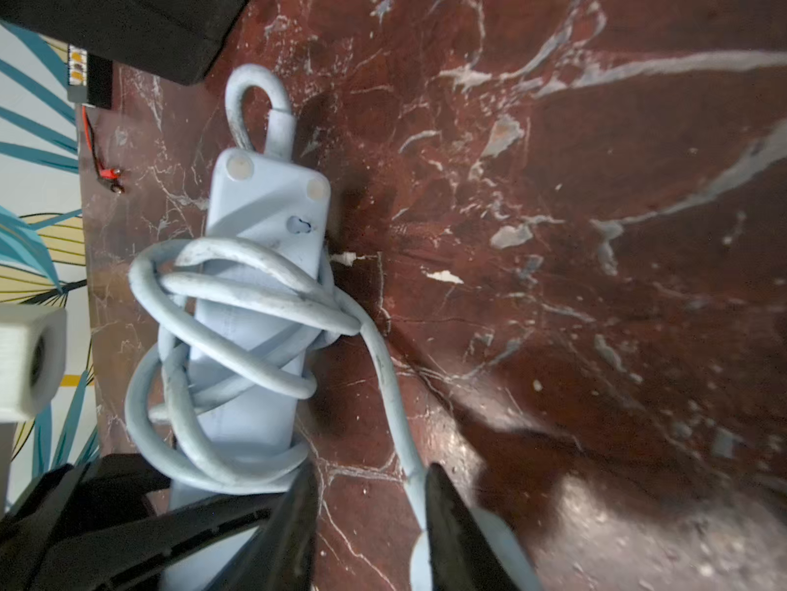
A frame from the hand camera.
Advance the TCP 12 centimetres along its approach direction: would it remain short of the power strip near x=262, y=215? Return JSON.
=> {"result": false}
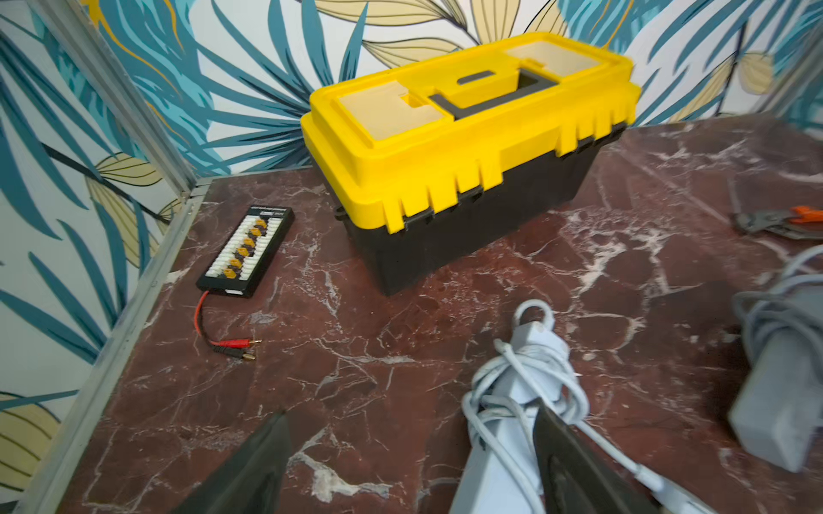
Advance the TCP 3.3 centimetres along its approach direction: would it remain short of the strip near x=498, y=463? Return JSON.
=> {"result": true}
